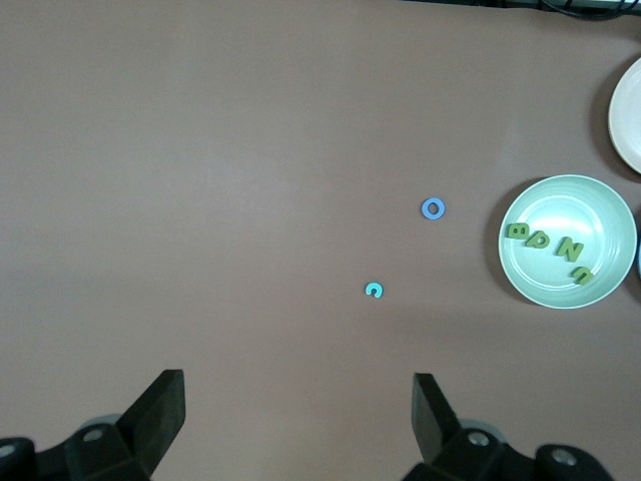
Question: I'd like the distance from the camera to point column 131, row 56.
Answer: It's 0.604 m away.

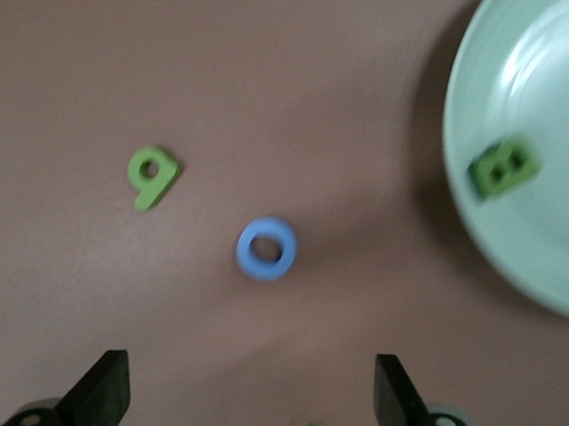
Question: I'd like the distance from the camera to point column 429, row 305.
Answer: It's 0.241 m away.

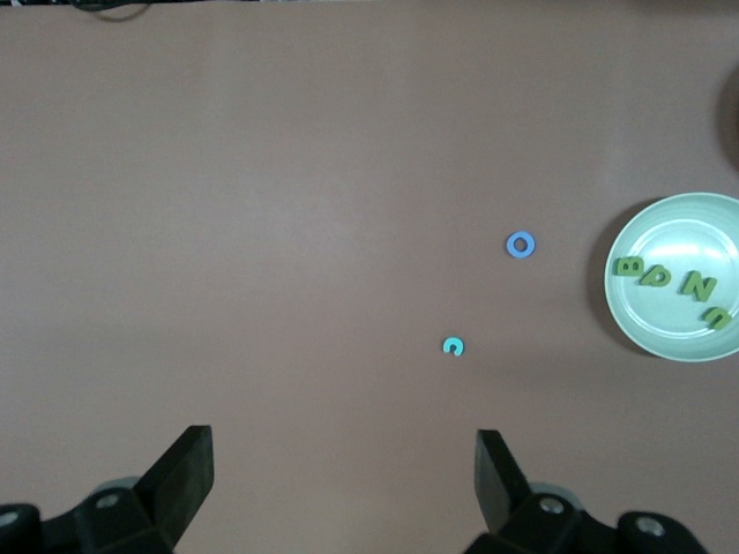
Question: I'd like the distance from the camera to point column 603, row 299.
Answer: It's 0.558 m away.

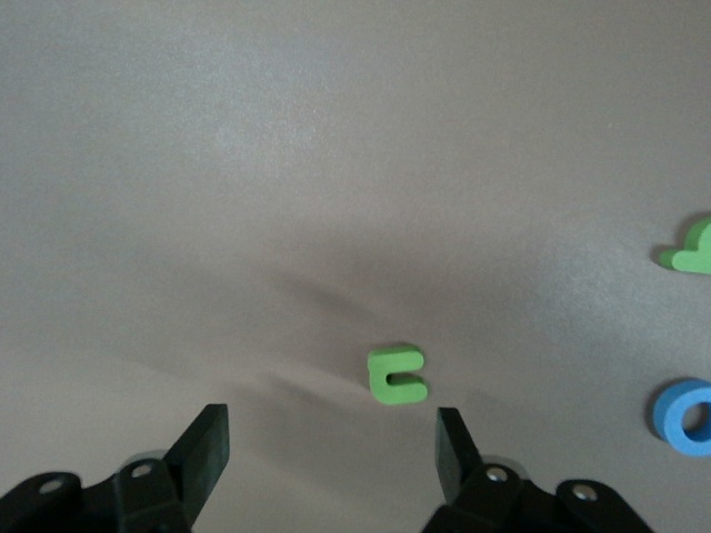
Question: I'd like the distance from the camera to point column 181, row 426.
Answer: It's 0.198 m away.

